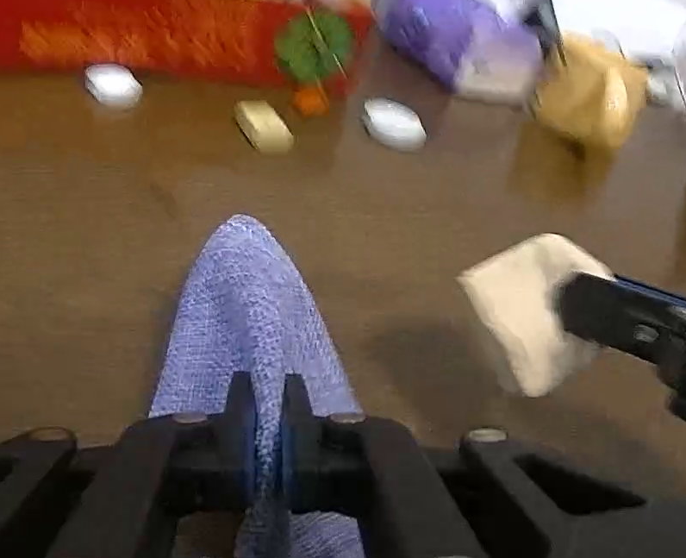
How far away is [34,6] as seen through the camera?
0.33 m

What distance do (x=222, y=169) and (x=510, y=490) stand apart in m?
0.28

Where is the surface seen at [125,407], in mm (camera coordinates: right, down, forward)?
(-71, 43, 201)

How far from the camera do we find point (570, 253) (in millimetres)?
223

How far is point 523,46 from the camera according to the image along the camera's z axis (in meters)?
0.53

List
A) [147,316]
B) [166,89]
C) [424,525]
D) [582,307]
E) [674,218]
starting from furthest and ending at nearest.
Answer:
[674,218], [166,89], [147,316], [582,307], [424,525]

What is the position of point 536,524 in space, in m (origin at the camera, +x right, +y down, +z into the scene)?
(0.024, 0.030, 0.073)

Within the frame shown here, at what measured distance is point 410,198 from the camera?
0.36 m

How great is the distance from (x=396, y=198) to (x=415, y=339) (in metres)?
0.11

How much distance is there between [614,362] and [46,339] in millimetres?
254

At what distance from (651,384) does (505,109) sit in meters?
0.32

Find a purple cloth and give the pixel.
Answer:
(252, 317)

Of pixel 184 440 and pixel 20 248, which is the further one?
pixel 20 248

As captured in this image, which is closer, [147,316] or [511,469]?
[511,469]

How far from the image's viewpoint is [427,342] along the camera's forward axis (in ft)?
0.88

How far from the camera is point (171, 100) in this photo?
38.2cm

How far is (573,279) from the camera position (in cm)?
21.3

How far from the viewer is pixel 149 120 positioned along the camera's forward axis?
1.161ft
